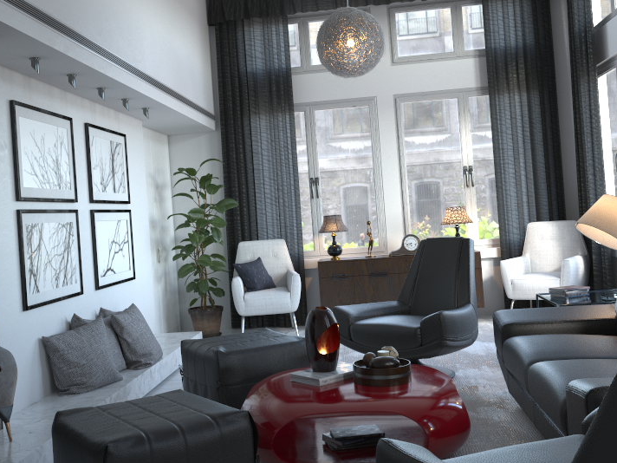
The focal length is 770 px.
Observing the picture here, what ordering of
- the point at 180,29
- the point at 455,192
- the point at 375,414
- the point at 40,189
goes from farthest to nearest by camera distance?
1. the point at 455,192
2. the point at 180,29
3. the point at 40,189
4. the point at 375,414

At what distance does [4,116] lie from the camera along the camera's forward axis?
380cm

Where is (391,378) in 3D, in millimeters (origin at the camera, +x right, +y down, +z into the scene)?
(336, 599, 3183)

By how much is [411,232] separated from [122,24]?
11.7ft

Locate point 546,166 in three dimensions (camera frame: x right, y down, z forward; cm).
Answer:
(211, -58, 693)

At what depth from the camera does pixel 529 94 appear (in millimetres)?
6954

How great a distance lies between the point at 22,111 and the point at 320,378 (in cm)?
212

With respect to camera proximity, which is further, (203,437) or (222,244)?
(222,244)

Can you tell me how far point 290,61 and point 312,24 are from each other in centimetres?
40

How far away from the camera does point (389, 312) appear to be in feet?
16.2

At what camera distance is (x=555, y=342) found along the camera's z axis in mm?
3593

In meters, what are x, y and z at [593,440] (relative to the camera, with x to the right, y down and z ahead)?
(0.53, 0.39, 1.49)

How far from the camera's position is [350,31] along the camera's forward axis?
17.9 feet

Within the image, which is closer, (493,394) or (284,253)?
(493,394)

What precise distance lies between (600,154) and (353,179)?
7.08 ft

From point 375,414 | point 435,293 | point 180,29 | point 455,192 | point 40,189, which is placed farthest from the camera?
point 455,192

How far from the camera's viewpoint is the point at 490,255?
7075mm

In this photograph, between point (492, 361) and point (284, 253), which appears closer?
point (492, 361)

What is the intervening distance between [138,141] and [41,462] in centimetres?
336

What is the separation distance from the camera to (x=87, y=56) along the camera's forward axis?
3.94m

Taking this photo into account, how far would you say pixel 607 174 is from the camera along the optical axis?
658cm

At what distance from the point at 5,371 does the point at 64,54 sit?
4.98 ft

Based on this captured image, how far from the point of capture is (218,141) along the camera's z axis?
7317 mm
